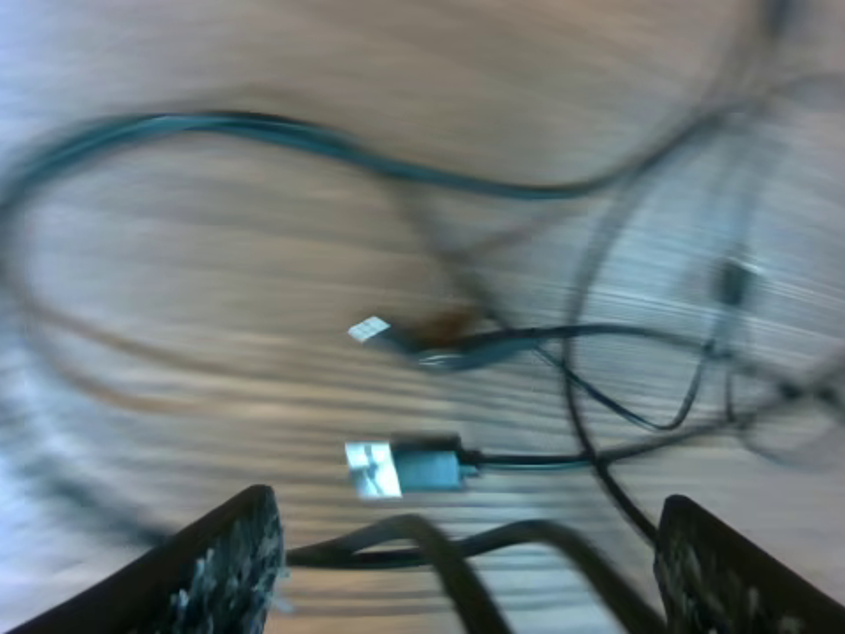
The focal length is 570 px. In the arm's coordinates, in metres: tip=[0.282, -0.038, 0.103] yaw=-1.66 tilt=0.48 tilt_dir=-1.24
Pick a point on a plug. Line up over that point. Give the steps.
Plug: pixel (423, 464)
Going straight down, the gripper lands at: (327, 333)
Offset right in the picture ≈ 0.035 m
Offset up in the picture ≈ -0.059 m
Picture right, in the arm's axes = (cos(yaw), sin(yaw)) = (cos(-1.66), sin(-1.66)) = (-0.089, -0.996)
Picture up, in the arm's axes = (-sin(yaw), cos(yaw)) = (0.996, -0.089)
Move = offset right × picture right + offset up × picture up = 0.035 × (-0.089, -0.996) + (-0.059) × (0.996, -0.089) = (-0.062, -0.030) m
Goal = tip + move = (0.282, -0.038) + (-0.062, -0.030) = (0.220, -0.068) m
Distance to move = √((-0.062)² + (-0.030)²) = 0.069 m
Lined up to begin with (within 0.02 m)? 0.069 ≥ 0.02, so no
